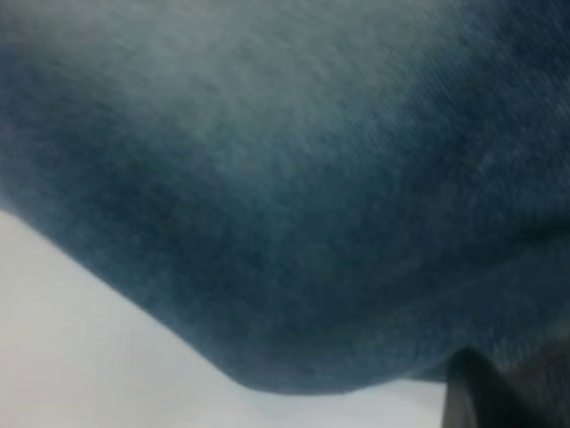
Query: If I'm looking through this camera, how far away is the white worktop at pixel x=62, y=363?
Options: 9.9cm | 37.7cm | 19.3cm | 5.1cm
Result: 19.3cm
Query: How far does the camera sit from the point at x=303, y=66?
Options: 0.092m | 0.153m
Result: 0.153m
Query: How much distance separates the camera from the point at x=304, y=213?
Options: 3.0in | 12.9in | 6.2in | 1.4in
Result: 6.2in
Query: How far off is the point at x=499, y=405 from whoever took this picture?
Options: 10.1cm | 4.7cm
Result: 10.1cm
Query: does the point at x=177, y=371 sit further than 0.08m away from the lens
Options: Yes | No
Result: Yes
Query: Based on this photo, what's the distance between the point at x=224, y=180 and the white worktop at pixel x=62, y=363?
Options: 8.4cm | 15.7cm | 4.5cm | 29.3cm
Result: 8.4cm
